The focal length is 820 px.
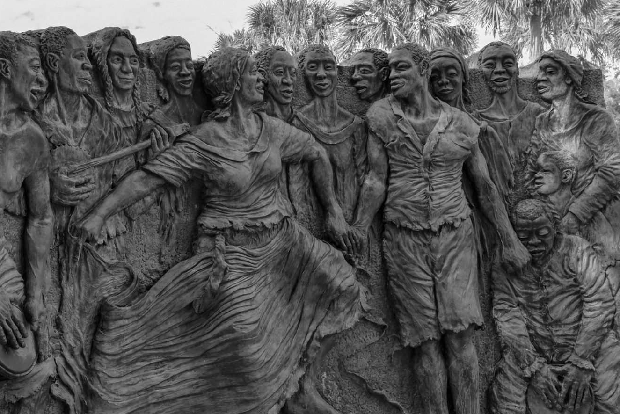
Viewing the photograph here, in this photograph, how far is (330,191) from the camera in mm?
4981

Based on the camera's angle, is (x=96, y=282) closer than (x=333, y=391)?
Yes

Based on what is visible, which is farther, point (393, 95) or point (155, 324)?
point (393, 95)

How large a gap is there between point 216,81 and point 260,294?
1.23 meters

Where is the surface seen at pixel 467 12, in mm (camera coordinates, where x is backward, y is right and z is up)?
(-20639, 3916, 4842)

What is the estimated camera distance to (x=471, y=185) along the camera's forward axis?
5434 millimetres

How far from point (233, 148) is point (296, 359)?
1.28 meters

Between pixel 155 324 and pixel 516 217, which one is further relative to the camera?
pixel 516 217

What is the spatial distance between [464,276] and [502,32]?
16.2 m

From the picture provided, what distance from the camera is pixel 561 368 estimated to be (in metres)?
5.44

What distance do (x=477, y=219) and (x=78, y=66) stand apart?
279 cm

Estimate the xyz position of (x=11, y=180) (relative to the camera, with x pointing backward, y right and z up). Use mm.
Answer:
(-3785, -1401, 126)

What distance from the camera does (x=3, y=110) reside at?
3813 mm

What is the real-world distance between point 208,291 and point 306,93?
4.78 ft

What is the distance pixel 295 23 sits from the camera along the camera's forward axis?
24.3 metres

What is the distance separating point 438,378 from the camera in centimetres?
517

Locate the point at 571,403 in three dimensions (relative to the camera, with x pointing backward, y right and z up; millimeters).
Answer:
(-5407, 1721, -1295)

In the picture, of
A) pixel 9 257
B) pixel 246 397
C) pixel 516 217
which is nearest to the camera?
pixel 9 257

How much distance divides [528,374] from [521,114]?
1768 mm

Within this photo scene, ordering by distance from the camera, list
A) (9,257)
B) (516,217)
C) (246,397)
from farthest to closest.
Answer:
(516,217) > (246,397) > (9,257)

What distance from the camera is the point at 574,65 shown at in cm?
571

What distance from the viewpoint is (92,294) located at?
13.8 ft

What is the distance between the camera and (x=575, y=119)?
5721 millimetres
